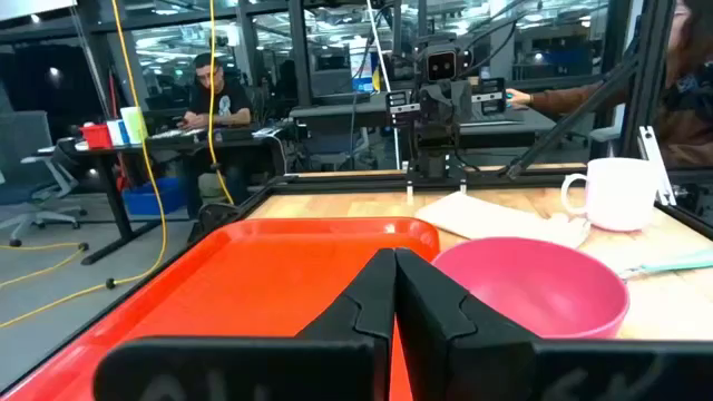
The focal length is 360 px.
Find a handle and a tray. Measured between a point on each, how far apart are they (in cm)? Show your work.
Handle: pixel (577, 211), depth ≈ 55.5 cm
Tray: pixel (263, 274), depth ≈ 48.5 cm
Difference in the image plane ≈ 47.4 cm
Depth difference = 55.5 - 48.5 = 7.0 cm
Total distance = √(difference in the image plane² + depth difference²) = √(47.4² + 7.0²) = 47.9 cm
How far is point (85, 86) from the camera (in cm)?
342.7
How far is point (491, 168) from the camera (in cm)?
79.4
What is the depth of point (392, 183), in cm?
77.2
